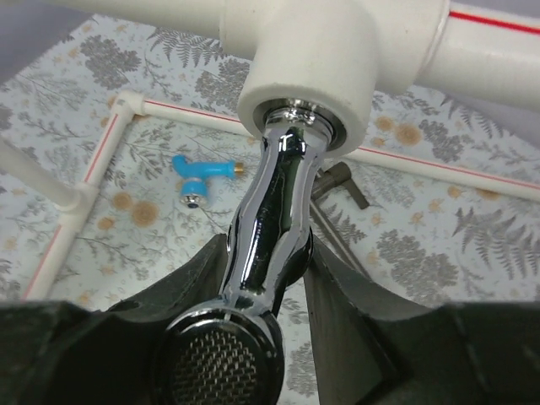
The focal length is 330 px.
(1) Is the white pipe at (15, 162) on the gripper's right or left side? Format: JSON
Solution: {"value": "left"}
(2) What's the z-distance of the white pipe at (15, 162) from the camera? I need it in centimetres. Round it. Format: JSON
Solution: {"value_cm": 33}
